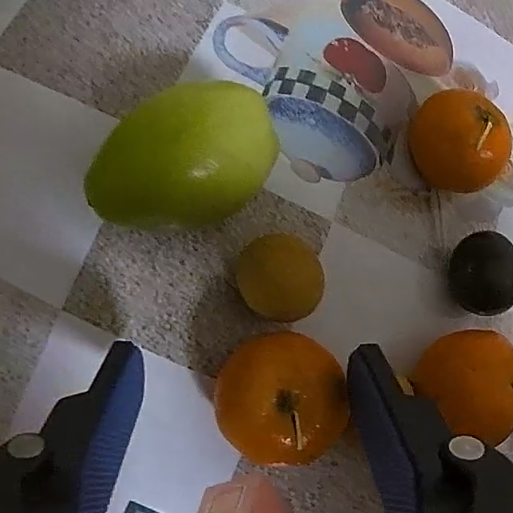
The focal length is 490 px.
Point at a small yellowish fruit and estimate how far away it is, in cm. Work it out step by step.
Location: (280, 276)
Opposite edges: (262, 235), (296, 321)
Apparent size = sqrt((296 - 262)^2 + (321 - 235)^2) = 92 px
True size ≈ 2.6 cm
Distance from the camera = focal length * true size / apparent size = 490 * 2.6 / 92 = 13.8 cm
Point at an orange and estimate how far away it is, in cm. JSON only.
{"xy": [282, 396], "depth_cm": 11.7}
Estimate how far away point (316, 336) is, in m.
0.152
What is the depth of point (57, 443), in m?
0.078
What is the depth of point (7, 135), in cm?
14.5
